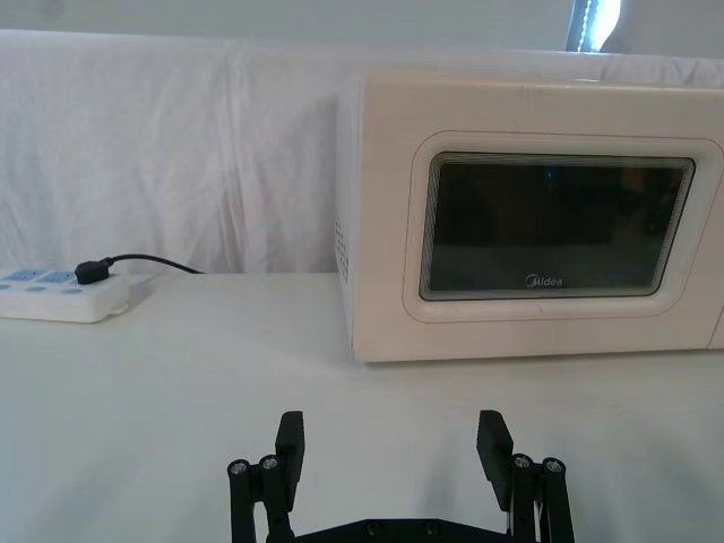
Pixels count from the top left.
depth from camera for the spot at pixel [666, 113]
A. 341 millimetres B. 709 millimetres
A
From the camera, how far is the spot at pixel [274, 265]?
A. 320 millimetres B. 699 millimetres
B
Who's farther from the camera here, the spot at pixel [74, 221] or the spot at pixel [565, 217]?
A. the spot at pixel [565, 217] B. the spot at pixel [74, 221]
B
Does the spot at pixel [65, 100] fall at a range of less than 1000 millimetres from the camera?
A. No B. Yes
B
